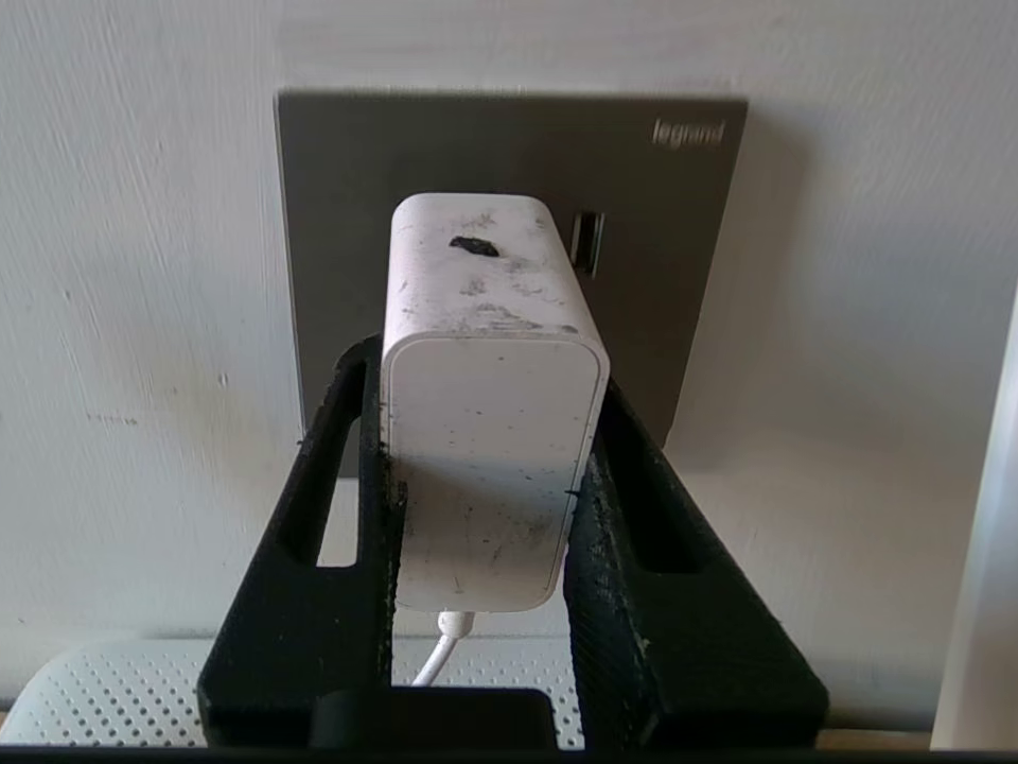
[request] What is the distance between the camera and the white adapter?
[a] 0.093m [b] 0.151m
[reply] [a]
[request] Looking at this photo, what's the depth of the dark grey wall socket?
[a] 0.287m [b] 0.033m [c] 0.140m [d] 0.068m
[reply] [c]
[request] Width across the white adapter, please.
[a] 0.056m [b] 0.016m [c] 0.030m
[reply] [c]
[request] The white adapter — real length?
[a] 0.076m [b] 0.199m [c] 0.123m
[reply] [a]
